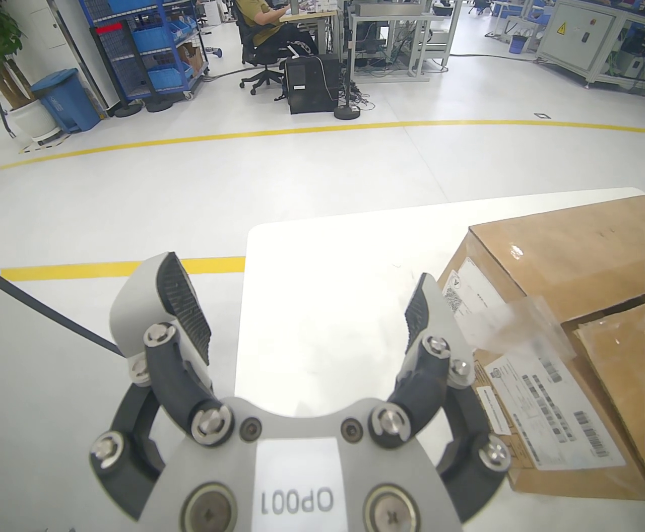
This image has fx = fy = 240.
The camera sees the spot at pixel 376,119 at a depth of 2.21 meters.
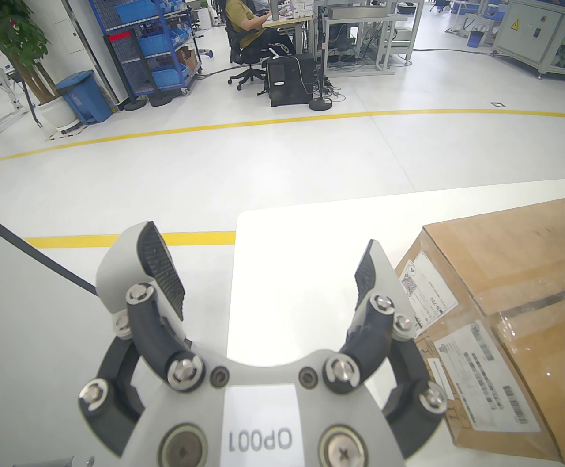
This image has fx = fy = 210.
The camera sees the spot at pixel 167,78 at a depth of 2.68 meters.
